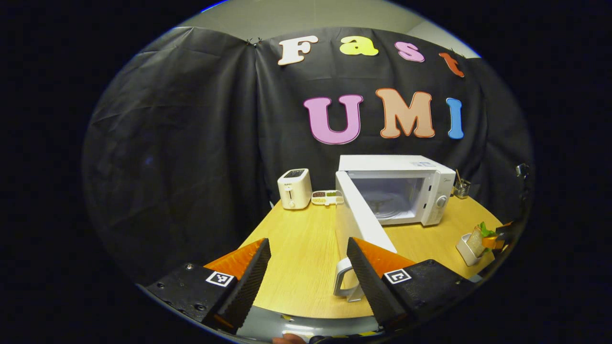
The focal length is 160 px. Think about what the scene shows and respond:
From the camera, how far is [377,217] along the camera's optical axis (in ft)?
1.58

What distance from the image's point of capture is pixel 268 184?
0.90 meters

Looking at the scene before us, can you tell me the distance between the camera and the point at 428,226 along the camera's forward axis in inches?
15.73

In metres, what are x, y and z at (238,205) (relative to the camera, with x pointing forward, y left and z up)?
(0.693, 0.337, -0.175)

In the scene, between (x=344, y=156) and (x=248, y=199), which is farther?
(x=248, y=199)

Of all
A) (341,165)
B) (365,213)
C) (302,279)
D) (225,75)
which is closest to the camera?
(365,213)

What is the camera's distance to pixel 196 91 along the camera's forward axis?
44.9 cm

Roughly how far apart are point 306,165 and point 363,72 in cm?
68.9

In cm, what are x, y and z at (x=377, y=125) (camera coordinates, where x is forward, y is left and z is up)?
(69.0, -36.3, 28.5)

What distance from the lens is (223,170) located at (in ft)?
2.02

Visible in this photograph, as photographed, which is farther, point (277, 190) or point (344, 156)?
point (277, 190)

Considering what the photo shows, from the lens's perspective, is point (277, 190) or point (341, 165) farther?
point (277, 190)

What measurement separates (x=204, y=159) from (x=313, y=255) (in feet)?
1.90

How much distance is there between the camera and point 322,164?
839 mm

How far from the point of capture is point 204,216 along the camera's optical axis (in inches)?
20.31

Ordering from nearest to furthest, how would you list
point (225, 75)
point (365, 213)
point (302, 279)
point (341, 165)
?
point (365, 213) < point (302, 279) < point (341, 165) < point (225, 75)

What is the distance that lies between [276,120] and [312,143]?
258 millimetres

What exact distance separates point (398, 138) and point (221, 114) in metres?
0.89

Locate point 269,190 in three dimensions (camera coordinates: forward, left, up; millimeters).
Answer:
(912, 226, -109)

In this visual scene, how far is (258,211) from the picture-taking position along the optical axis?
84.3 cm

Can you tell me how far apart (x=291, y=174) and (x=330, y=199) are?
9.01 inches

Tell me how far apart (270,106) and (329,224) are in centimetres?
76.2

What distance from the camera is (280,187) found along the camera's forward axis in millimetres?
646
